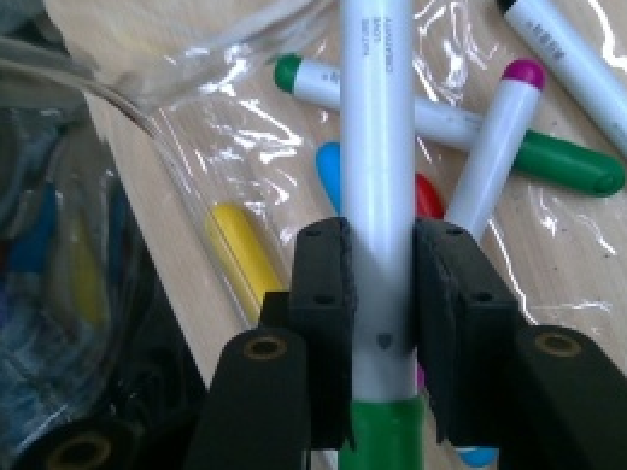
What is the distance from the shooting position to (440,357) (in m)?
0.09

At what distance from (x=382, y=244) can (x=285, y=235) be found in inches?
4.39

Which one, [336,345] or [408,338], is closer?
[336,345]

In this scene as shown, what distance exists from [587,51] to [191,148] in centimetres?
15.6

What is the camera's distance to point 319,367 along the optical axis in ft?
0.26

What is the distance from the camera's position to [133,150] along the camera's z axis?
22.0 cm

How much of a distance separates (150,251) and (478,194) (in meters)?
0.13

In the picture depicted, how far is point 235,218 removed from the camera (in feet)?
0.68

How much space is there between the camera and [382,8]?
0.11 meters

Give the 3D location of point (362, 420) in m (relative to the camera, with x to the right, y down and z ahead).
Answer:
(0.009, 0.035, 0.100)

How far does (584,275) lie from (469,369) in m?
0.15

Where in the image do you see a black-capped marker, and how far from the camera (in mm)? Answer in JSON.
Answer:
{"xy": [606, 116], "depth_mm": 186}

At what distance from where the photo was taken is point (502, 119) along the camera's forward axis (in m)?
0.18

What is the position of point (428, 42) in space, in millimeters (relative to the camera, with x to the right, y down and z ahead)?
(45, -76, 203)

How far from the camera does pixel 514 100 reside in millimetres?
178

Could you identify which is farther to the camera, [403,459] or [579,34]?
[579,34]

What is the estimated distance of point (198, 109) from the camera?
0.708 feet

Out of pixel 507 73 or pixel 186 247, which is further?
pixel 186 247
